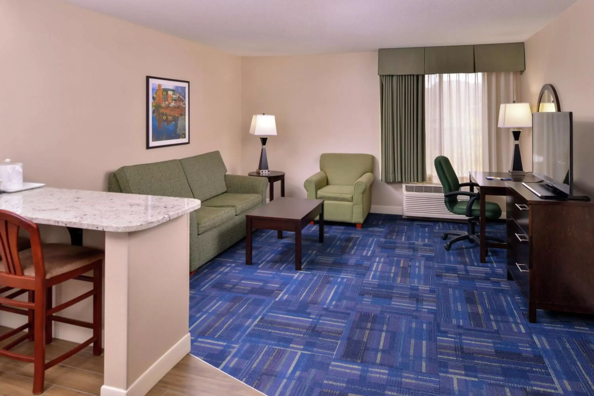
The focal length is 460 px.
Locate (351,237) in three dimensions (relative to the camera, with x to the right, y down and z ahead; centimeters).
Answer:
(60, 43, 504)

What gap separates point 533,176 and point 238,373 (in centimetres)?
340

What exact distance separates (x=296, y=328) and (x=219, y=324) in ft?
1.61

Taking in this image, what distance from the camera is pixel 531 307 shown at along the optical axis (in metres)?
2.91

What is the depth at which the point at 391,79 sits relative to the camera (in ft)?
18.8

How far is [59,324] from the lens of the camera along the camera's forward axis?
8.55ft

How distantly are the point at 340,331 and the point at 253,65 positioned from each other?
178 inches

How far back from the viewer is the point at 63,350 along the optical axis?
2.50 m

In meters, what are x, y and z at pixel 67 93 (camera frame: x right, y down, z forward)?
(-1.75, -0.79, 3.48)

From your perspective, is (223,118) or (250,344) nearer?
(250,344)

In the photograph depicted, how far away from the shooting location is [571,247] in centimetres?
283

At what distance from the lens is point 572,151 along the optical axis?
2.82 meters

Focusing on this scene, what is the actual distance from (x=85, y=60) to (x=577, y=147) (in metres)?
3.92

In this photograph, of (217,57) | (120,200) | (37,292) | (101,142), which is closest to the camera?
(37,292)

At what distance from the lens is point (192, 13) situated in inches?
147

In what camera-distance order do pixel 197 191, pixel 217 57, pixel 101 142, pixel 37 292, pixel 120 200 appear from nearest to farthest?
pixel 37 292 < pixel 120 200 < pixel 101 142 < pixel 197 191 < pixel 217 57

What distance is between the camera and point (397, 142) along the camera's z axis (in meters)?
5.80

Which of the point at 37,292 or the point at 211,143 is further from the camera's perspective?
the point at 211,143

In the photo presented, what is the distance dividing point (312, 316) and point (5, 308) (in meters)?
1.77

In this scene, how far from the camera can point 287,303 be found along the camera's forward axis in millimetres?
3248

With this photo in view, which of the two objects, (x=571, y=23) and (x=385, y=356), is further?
(x=571, y=23)

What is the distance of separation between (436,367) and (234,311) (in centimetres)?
136

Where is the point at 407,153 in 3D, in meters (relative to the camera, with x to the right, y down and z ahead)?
(1.39, -0.55, 5.78)
